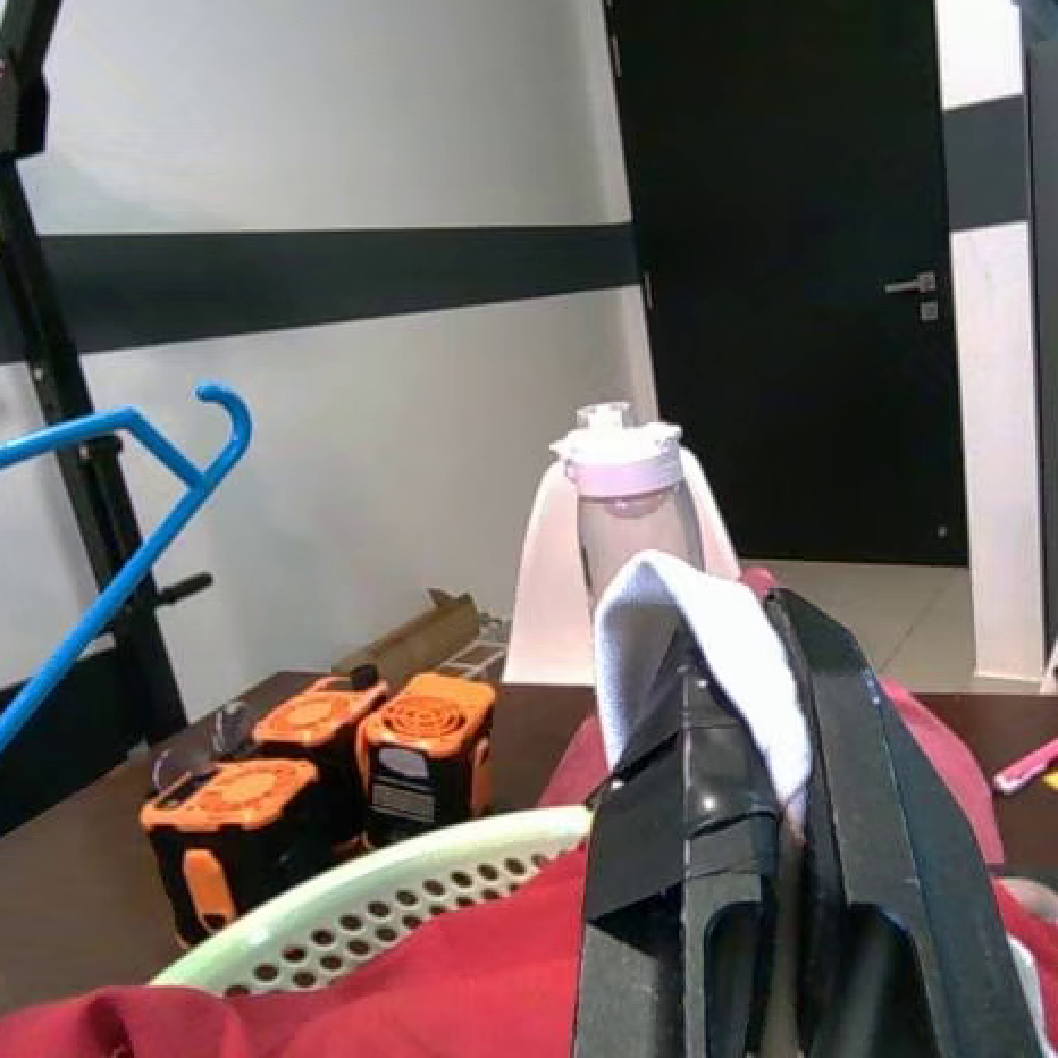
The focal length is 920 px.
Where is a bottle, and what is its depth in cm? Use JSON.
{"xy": [625, 468], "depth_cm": 51.4}
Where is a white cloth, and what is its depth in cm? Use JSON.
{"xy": [655, 593], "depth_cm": 9.8}
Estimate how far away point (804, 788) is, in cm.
7.5
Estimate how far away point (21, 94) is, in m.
1.21
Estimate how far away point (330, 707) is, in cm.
55.6
